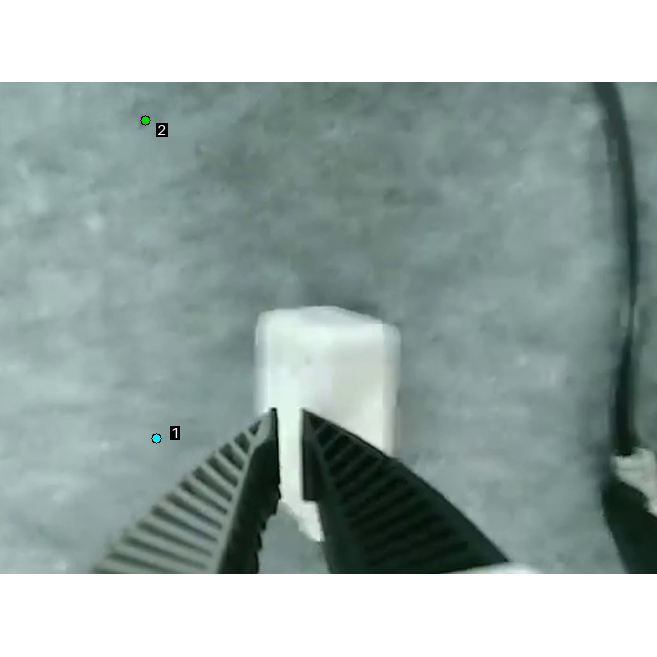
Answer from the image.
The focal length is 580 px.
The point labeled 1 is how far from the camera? 156 mm
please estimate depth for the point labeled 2 143 mm
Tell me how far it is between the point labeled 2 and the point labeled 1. 81 mm
